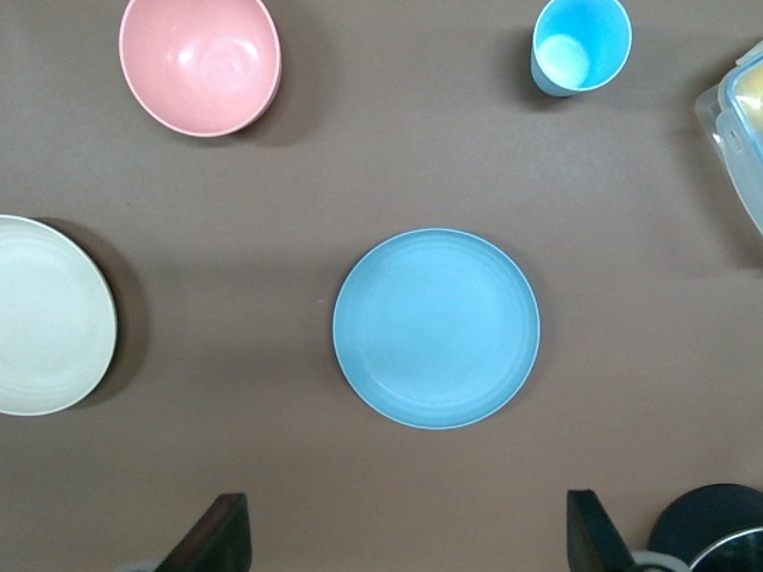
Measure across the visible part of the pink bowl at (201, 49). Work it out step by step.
Actual span ≈ 13.5 cm
Edge pixels: (119, 50), (281, 50)
Apparent span = 281 - 119 = 162 px
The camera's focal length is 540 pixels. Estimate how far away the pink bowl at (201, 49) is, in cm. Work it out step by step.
Distance = focal length × actual span / apparent span = 540 × 13.5 / 162 = 45.0 cm
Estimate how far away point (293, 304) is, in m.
0.540
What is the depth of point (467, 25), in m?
0.494
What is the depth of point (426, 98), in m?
0.506
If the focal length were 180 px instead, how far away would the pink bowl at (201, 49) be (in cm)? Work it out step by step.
Distance = focal length × actual span / apparent span = 180 × 13.5 / 162 = 15.0 cm
